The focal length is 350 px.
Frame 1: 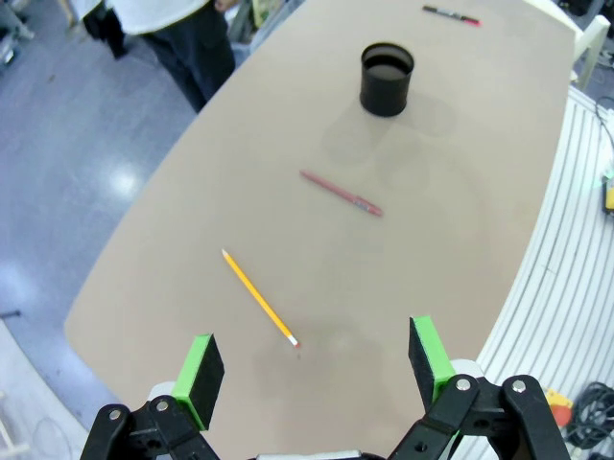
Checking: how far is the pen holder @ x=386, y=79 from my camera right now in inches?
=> 18.1
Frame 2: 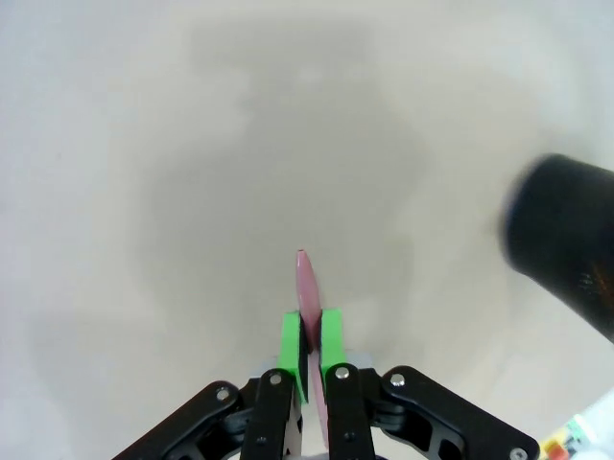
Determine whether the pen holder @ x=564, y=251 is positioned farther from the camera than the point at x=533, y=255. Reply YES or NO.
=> NO
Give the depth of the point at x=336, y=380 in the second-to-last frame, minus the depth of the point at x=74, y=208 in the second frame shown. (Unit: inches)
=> 11.9
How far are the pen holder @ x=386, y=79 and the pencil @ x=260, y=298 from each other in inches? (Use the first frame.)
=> 14.4
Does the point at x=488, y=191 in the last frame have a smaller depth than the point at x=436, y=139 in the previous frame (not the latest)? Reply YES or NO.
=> YES
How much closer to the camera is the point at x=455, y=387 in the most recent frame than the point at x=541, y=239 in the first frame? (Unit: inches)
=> 14.4
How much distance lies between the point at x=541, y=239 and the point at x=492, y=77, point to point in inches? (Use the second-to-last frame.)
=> 13.3
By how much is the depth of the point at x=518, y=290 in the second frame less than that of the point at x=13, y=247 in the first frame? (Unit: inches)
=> 58.7
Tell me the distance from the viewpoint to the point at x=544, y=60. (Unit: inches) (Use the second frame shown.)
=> 5.9
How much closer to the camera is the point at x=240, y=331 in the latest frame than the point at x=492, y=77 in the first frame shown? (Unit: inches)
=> 14.5
